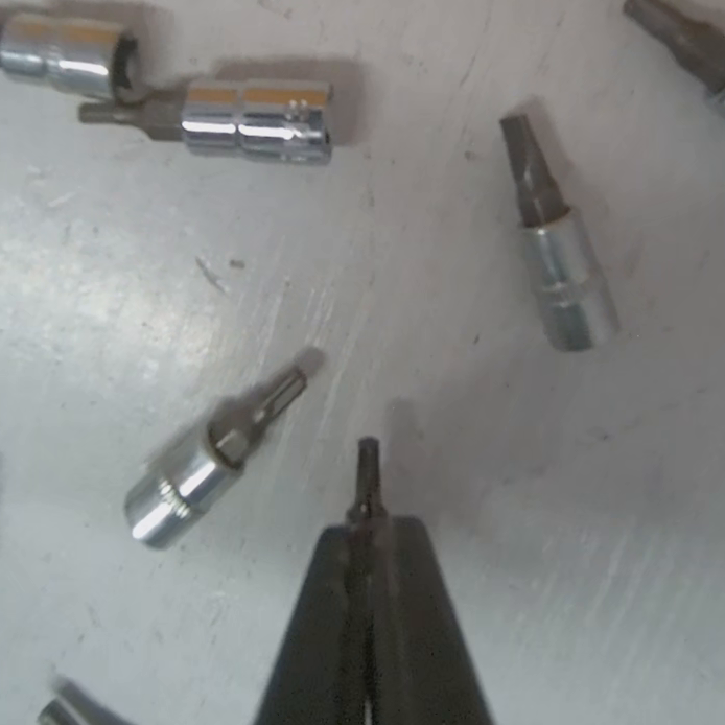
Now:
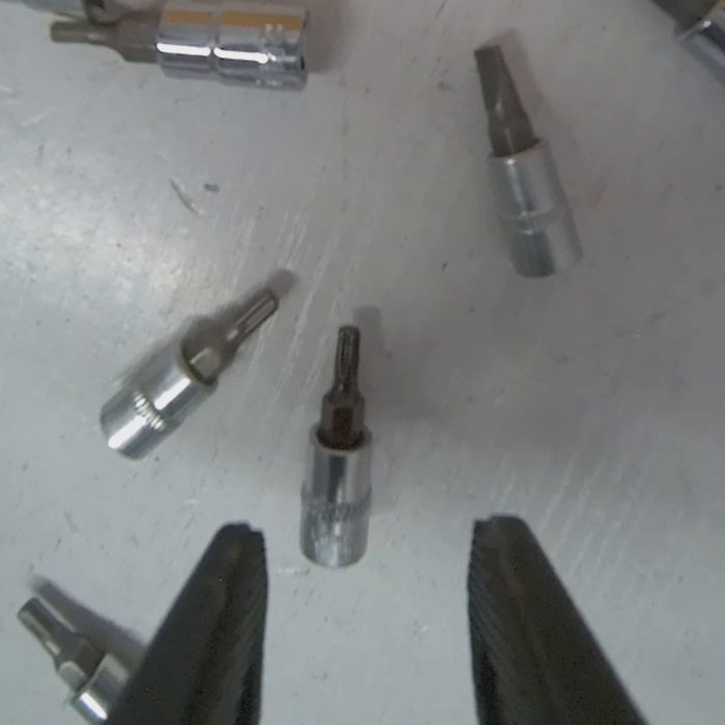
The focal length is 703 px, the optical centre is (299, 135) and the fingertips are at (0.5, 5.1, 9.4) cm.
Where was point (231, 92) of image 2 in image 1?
[256, 168]
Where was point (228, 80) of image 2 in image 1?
[253, 157]
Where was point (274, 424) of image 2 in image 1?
[302, 509]
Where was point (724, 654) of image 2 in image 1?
out of view
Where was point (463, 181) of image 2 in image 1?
[492, 251]
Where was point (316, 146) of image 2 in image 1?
[342, 220]
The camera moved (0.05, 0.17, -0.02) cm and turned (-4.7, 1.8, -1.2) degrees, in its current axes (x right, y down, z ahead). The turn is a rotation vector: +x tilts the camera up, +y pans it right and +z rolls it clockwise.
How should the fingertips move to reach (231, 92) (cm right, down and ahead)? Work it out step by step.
Match in image 1: (256, 168)
Lens distortion: small, but non-square pixels can throw off triangulation
Depth by eye ≈ 11.0 cm
Right of the camera = (x - centre x) * depth / focal length = (231 - 299) * 11.0 / 703 = -1.1 cm
Down from the camera = (y - centre y) * depth / focal length = (92 - 135) * 11.0 / 703 = -0.7 cm
Offset = (right, down, depth) - fingertips = (-1.1, -0.7, 11.0) - (0.5, 5.1, 9.4) = (-1.6, -5.8, 1.6) cm
Between the fingers? no
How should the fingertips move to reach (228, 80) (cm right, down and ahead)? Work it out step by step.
Match in image 1: (253, 157)
Lens distortion: small, but non-square pixels can throw off triangulation
Depth by eye ≈ 10.8 cm
Right of the camera = (x - centre x) * depth / focal length = (228 - 299) * 10.8 / 703 = -1.1 cm
Down from the camera = (y - centre y) * depth / focal length = (80 - 135) * 10.8 / 703 = -0.8 cm
Offset = (right, down, depth) - fingertips = (-1.1, -0.8, 10.8) - (0.5, 5.1, 9.4) = (-1.6, -5.9, 1.4) cm
Between the fingers? no
